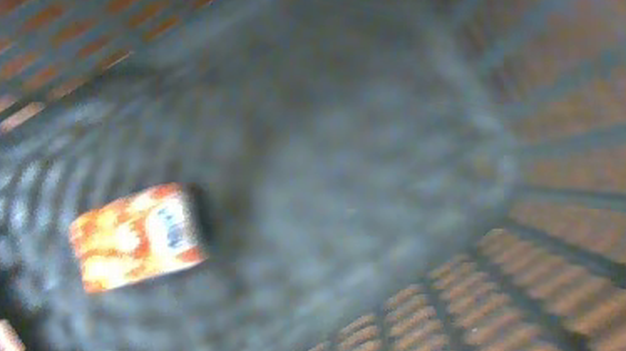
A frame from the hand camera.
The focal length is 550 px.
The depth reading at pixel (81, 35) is 35 centimetres.
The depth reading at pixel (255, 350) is 38 centimetres.
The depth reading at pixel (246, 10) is 39 centimetres.
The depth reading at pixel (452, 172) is 37 centimetres.
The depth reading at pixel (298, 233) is 38 centimetres.
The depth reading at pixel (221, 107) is 39 centimetres.
